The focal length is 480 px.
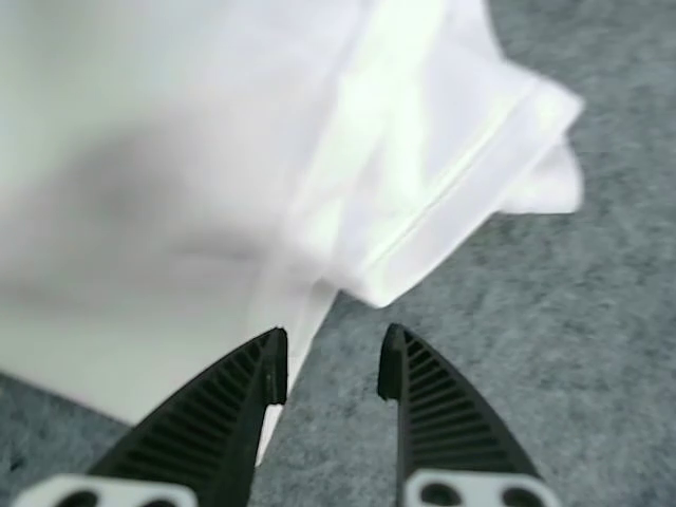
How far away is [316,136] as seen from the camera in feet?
0.492

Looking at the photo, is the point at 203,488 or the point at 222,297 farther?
the point at 222,297

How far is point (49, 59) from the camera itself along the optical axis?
0.164m

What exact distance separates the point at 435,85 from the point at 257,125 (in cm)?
5.8

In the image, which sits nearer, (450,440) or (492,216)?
(450,440)

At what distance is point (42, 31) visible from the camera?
0.165 meters

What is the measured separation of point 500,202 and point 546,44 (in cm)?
5.1

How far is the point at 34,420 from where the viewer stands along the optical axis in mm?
163

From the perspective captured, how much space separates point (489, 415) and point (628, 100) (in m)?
0.114

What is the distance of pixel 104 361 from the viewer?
162mm

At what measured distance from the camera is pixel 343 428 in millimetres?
156

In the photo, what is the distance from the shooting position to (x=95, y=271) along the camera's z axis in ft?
0.531

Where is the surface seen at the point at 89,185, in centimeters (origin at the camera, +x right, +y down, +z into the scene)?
(-7.9, -2.0, 15.7)

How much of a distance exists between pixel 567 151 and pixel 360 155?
64 mm

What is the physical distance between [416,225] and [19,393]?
14.5 centimetres

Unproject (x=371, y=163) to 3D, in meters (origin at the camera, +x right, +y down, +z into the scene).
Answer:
(0.013, -0.027, 0.152)

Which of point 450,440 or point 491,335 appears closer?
point 450,440

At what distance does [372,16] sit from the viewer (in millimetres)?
154

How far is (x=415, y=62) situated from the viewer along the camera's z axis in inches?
6.00

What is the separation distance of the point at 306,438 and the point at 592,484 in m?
0.091

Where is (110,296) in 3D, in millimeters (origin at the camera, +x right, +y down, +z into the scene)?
(-74, 16, 162)
